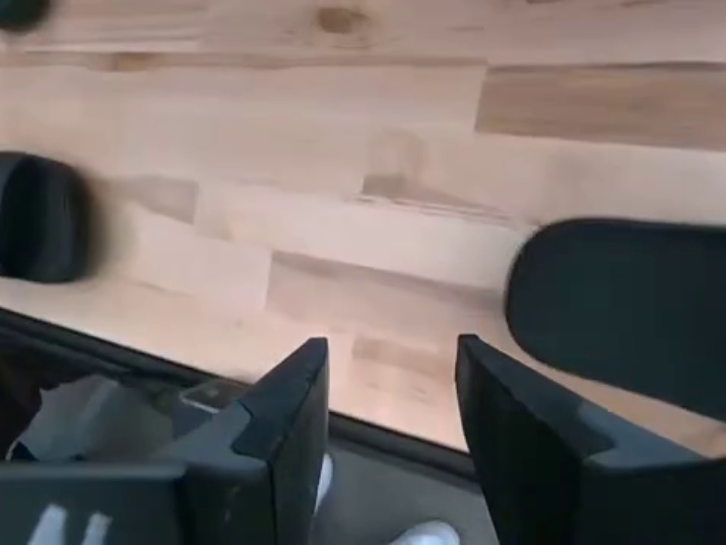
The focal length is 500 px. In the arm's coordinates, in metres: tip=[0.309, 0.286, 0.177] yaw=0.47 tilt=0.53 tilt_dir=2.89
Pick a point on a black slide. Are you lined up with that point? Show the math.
Black slide: pixel (676, 327)
Spot straight below the gripper: (498, 302)
Offset right in the picture ≈ 0.080 m
Offset up in the picture ≈ -0.009 m
Picture right, in the arm's axes = (cos(yaw), sin(yaw)) = (cos(0.47), sin(0.47)) = (0.892, 0.453)
Picture up, in the arm's axes = (-sin(yaw), cos(yaw)) = (-0.453, 0.892)
Move = offset right × picture right + offset up × picture up = 0.080 × (0.892, 0.453) + (-0.009) × (-0.453, 0.892) = (0.075, 0.028) m
New position = tip + move = (0.309, 0.286) + (0.075, 0.028) = (0.384, 0.314) m
Length of the move = √(0.075² + 0.028²) = 0.080 m
Lined up (within 0.02 m)? 0.080 ≥ 0.02, so no
